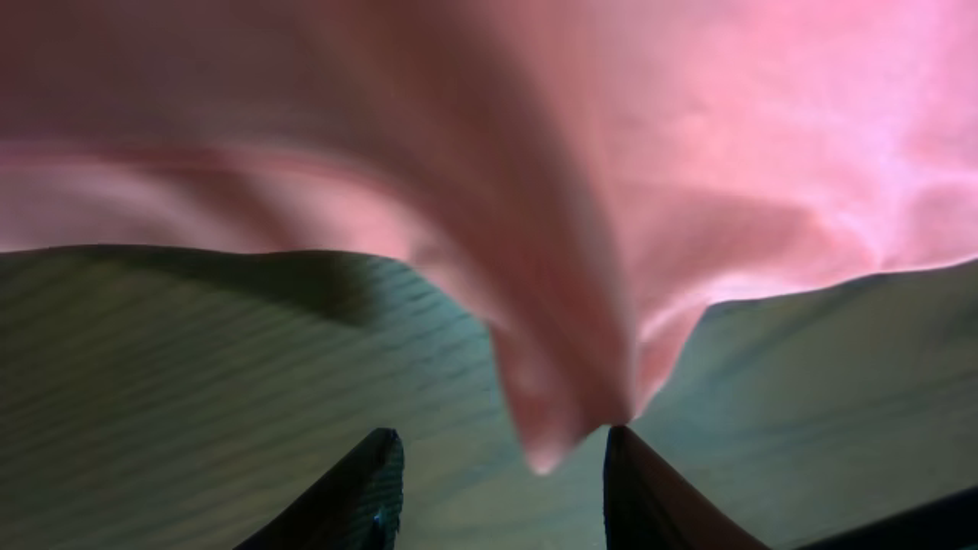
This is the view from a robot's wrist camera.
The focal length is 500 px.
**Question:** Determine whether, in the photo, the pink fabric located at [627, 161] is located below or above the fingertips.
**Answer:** Above.

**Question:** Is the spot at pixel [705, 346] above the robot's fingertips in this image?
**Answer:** Yes.

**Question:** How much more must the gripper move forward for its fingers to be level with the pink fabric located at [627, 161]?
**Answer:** ~26 millimeters.

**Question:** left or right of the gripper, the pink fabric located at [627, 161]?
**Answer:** Right.

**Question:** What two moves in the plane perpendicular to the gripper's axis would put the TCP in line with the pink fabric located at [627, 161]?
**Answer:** 27 millimeters to the right / 50 millimeters up.

